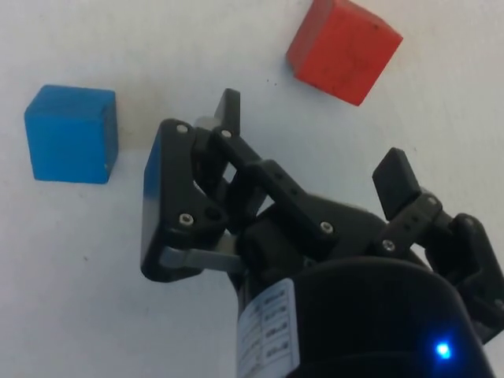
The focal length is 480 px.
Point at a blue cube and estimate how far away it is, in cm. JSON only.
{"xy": [71, 122], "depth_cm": 30.7}
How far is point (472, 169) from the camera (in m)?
0.410
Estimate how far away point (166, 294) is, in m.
0.467
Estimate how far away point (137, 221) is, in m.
0.417
